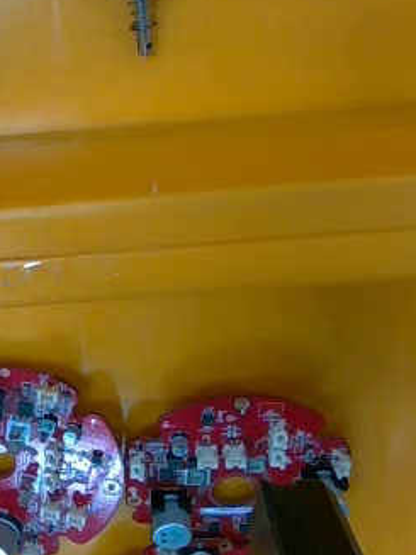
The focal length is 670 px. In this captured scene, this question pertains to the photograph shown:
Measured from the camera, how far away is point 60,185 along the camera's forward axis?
0.613ft

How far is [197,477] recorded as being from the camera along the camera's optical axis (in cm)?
28.9

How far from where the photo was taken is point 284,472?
0.288 m

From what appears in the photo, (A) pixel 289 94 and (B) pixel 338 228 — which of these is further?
(A) pixel 289 94

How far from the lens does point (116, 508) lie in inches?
11.36

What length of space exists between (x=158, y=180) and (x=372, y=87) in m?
0.096

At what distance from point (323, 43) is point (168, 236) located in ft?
0.318

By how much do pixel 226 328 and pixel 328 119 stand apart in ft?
0.294

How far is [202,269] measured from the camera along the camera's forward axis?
0.617 ft

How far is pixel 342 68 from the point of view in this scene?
0.233m

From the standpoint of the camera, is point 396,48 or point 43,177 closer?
point 43,177

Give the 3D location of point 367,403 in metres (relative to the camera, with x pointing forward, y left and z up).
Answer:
(0.293, -0.064, -0.050)

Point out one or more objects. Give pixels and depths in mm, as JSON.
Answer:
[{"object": "round red circuit boards", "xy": [236, 452], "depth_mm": 280}]

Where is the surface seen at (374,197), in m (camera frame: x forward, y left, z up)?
(0.185, -0.044, 0.022)

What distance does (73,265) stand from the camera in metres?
0.183

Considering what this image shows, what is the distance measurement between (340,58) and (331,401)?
139 millimetres

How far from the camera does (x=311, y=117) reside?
23.6 cm

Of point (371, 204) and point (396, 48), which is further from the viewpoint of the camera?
point (396, 48)
